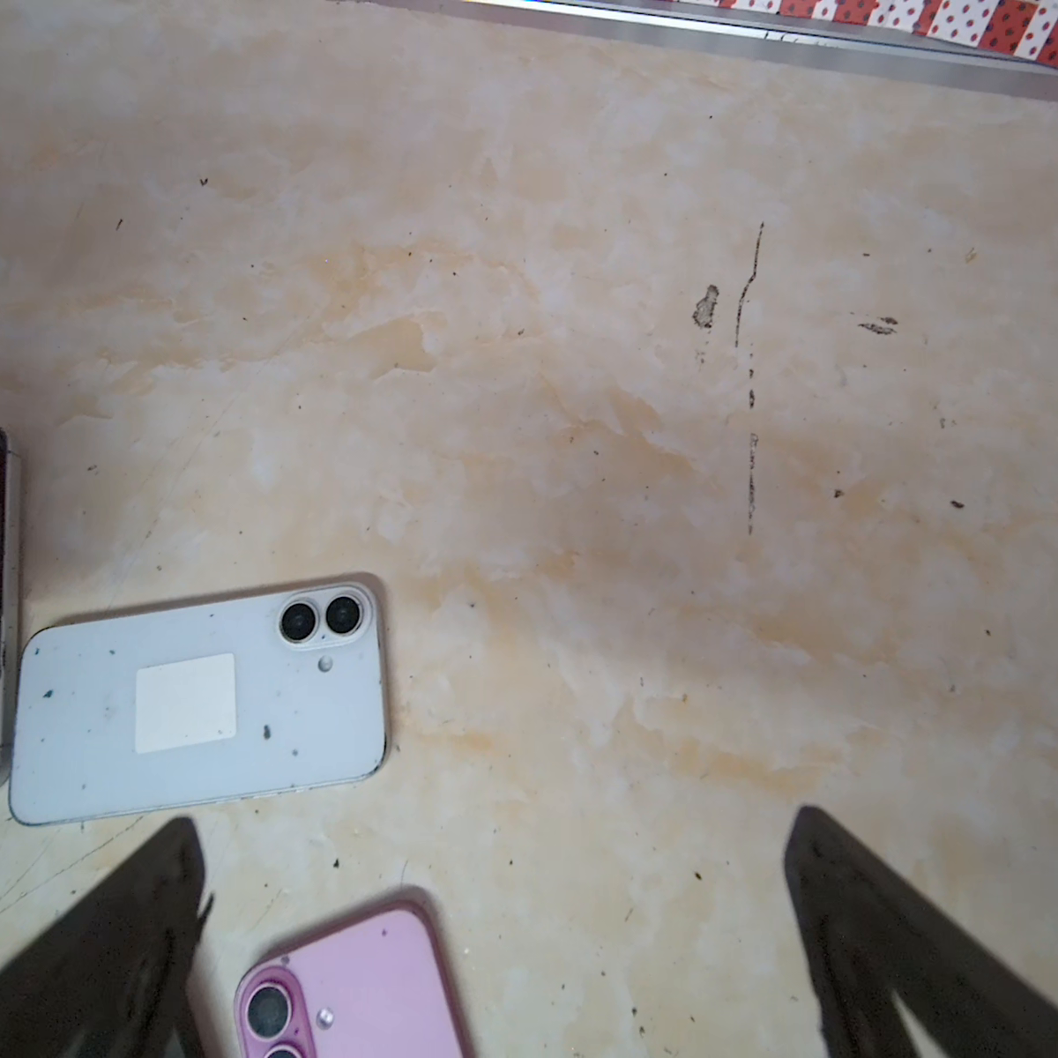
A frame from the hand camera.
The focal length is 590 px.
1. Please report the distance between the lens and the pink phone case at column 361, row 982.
0.203 meters.
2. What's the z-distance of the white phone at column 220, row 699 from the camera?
0.230 meters.
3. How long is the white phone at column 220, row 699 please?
0.146 meters.
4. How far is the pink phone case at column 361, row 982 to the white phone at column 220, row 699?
0.106 meters.
